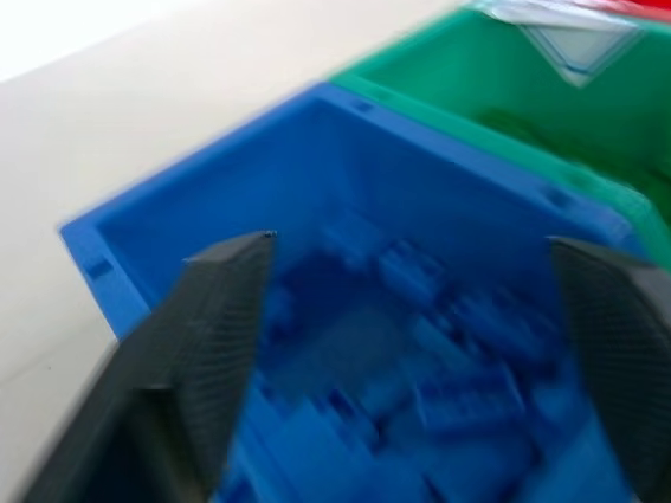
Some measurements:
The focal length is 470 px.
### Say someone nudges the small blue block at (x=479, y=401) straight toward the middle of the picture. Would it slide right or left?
Left

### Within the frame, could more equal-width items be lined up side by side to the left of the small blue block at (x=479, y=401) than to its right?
Yes

